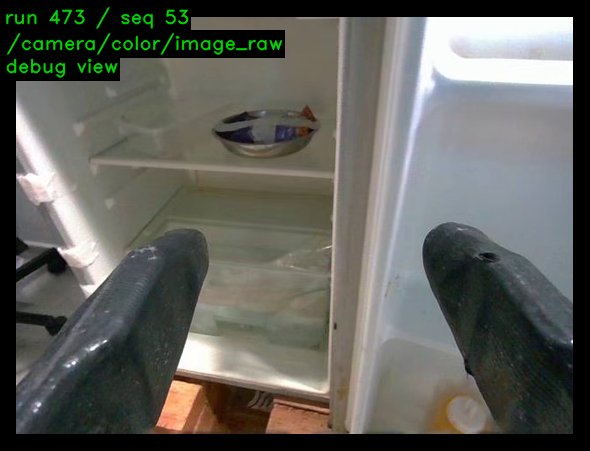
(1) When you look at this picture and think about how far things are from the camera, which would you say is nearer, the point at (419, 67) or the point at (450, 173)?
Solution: Between the point at (450, 173) and the point at (419, 67), the nearer to the camera turns out to be the point at (419, 67).
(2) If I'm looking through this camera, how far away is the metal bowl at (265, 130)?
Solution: From the lens, the metal bowl at (265, 130) is about 19.9 in away.
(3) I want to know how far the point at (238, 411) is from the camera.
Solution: The camera is separated from the point at (238, 411) by 31.3 in.
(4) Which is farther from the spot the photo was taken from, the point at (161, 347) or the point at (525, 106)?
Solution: Measured from the camera, the farther of the point at (161, 347) and the point at (525, 106) is the point at (525, 106).
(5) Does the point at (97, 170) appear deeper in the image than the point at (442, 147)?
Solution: yep
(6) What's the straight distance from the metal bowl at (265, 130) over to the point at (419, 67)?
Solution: Taking depth into account, the metal bowl at (265, 130) and the point at (419, 67) are 14.2 in apart.
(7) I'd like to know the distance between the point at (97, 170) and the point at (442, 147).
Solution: The point at (97, 170) and the point at (442, 147) are 20.0 in apart.
